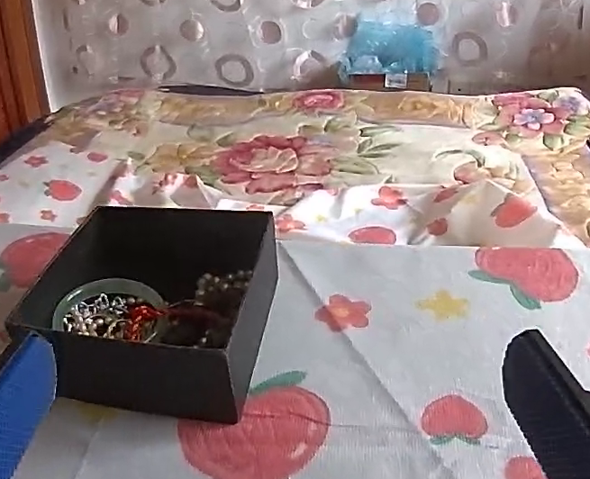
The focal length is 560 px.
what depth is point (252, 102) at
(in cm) 147.5 cm
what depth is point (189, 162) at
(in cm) 120.7 cm
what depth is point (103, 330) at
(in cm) 33.2 cm
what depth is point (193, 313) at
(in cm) 32.4 cm
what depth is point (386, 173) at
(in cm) 112.3 cm
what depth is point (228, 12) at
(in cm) 204.1 cm
